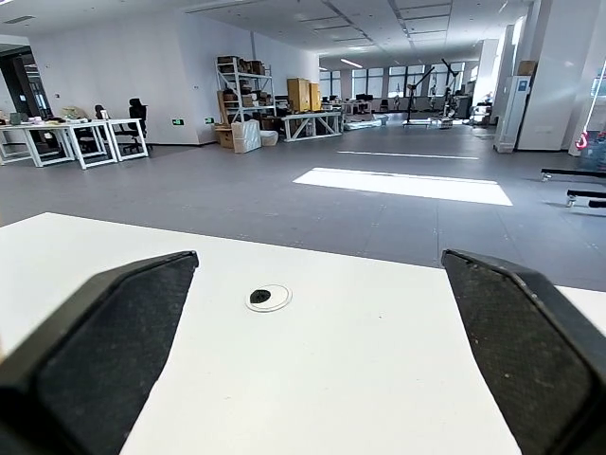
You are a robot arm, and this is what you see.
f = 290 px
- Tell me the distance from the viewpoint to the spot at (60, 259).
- 0.483 meters
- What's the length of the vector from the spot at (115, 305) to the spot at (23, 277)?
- 0.553 meters
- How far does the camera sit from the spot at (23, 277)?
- 0.437 meters
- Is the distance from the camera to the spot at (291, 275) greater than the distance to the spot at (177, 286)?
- yes
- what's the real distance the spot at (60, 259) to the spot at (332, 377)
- 0.506 meters
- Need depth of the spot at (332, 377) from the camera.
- 0.261 meters
